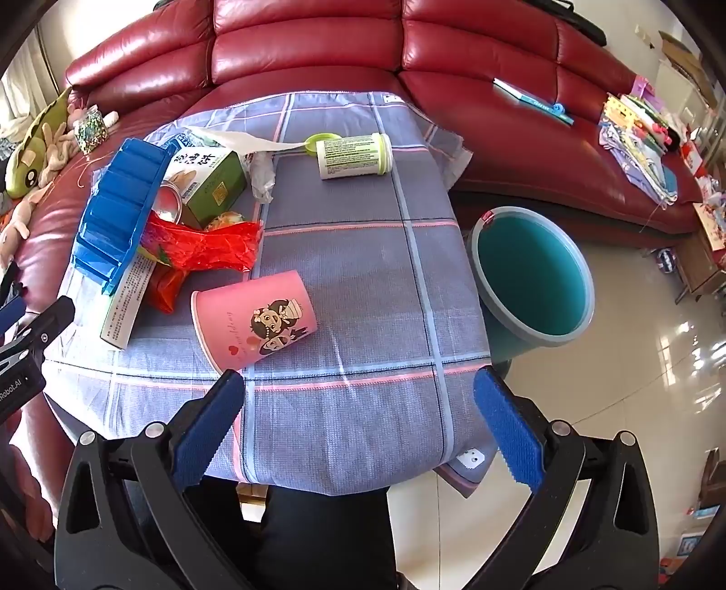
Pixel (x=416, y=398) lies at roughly 8.5 in from the camera.
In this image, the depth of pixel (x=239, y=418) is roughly 7.9 in.
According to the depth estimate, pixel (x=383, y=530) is 9.0 in from the camera.
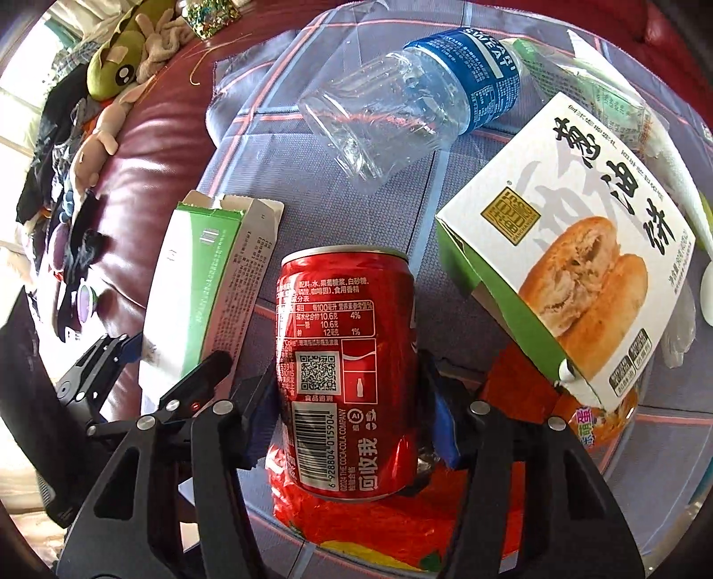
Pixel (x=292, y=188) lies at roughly 6.9 in from the camera.
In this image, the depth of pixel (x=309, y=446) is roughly 3.2 in.
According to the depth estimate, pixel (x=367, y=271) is 3.3 in from the camera.
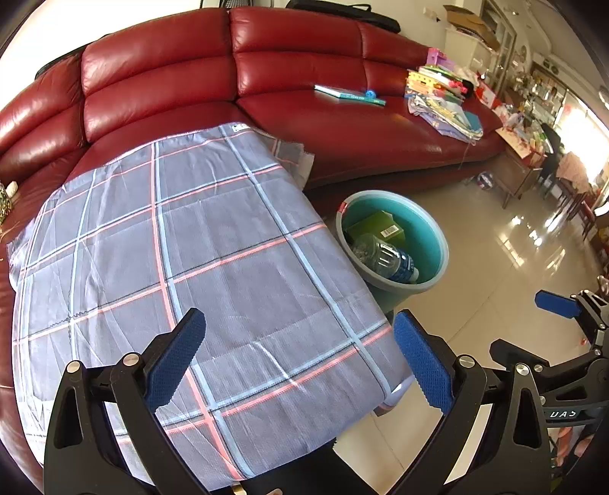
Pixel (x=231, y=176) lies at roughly 14.8 in from the camera.
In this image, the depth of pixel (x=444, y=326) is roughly 29.1 in.
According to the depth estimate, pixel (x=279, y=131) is 24.7 in from the camera.
